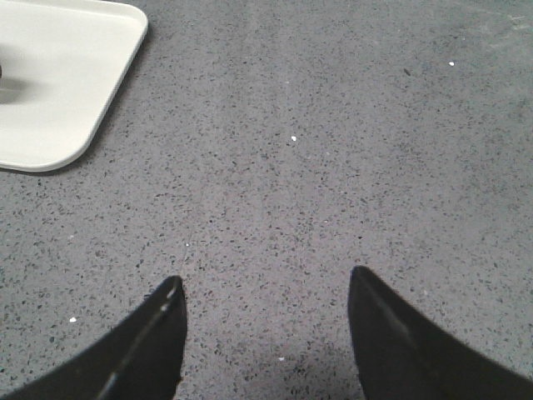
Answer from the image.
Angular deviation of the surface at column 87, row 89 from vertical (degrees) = 90
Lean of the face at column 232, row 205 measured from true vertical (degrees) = 90
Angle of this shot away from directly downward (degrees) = 36
